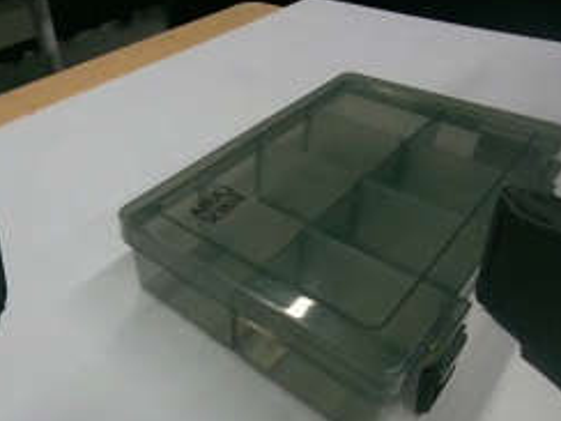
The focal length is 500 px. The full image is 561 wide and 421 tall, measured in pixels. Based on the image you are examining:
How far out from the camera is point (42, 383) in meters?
0.195

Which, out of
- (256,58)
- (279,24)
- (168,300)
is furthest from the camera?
(279,24)

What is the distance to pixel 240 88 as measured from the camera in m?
0.426

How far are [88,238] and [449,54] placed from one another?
1.254 feet

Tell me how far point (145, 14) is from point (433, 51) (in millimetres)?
2323

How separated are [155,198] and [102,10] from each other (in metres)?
2.404

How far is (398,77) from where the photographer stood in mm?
453

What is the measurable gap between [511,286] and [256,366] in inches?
5.48

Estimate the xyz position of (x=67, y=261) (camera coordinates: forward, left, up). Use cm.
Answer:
(25.2, 11.3, -2.7)

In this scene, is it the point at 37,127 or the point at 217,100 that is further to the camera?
the point at 217,100

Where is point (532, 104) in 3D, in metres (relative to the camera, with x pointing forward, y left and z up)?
(0.417, -0.190, 0.081)

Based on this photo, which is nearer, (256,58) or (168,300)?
(168,300)

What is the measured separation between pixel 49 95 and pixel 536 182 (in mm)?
401

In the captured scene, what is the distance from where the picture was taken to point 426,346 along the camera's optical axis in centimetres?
17.3

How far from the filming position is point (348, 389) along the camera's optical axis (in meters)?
0.176

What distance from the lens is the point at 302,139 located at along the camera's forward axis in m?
0.314

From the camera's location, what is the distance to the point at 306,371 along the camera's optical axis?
7.34 inches

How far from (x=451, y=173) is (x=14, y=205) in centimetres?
25.0

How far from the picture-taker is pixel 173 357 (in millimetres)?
211

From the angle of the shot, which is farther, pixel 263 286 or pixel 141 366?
pixel 141 366

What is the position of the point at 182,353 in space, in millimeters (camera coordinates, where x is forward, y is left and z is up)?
(214, 43, -63)

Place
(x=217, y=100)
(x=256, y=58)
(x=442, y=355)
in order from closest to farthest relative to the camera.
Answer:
1. (x=442, y=355)
2. (x=217, y=100)
3. (x=256, y=58)

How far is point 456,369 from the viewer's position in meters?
0.218
